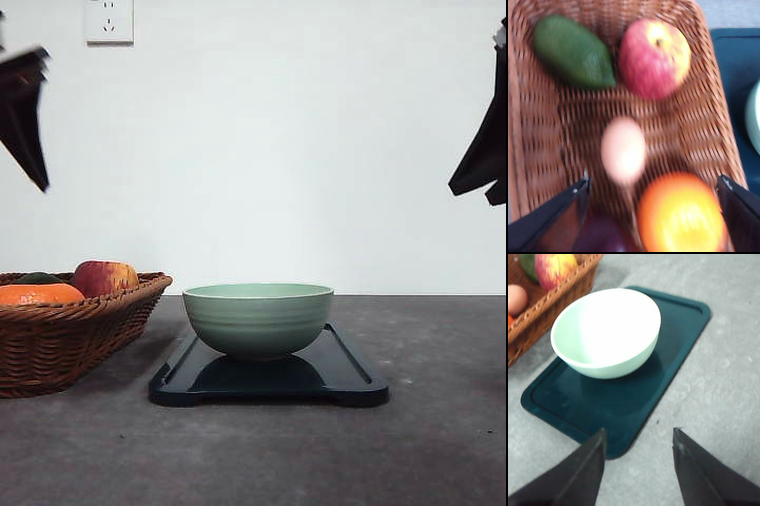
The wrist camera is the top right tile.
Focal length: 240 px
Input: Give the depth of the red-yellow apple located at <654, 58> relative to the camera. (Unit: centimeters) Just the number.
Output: 21.0
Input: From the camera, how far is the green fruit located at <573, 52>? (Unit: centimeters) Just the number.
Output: 21.8
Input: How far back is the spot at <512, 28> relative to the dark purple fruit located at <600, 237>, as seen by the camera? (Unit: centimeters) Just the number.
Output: 3.3
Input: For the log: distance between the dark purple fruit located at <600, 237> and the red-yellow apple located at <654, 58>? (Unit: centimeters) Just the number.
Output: 15.2
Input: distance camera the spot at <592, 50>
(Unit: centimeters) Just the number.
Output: 22.3
